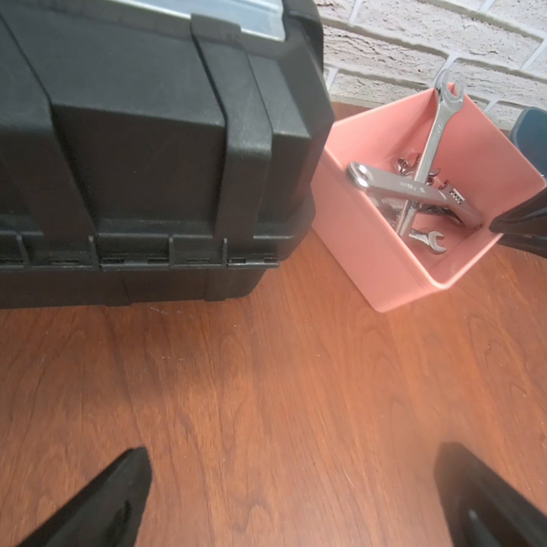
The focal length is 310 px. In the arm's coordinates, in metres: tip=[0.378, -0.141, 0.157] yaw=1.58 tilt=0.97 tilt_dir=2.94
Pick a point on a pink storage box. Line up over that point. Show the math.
Pink storage box: at (395, 272)
Where the gripper would land: (237, 447)
Offset right in the image: about 0.113 m
Offset up in the image: about 0.122 m
Image right, in the arm's axes = (cos(yaw), sin(yaw)) = (cos(1.58), sin(1.58)) = (-0.009, 1.000)
Image up, in the arm's axes = (-sin(yaw), cos(yaw)) = (-1.000, -0.009)
Move = offset right * image right + offset up * image up = 0.113 * (-0.009, 1.000) + 0.122 * (-1.000, -0.009) = (-0.123, 0.112) m
Goal = tip + move = (0.378, -0.141) + (-0.123, 0.112) = (0.255, -0.029) m
Length of the move = sqrt((-0.123)^2 + 0.112^2) = 0.166 m
Lined up before the move (within 0.02 m)? 0.166 >= 0.02, so no
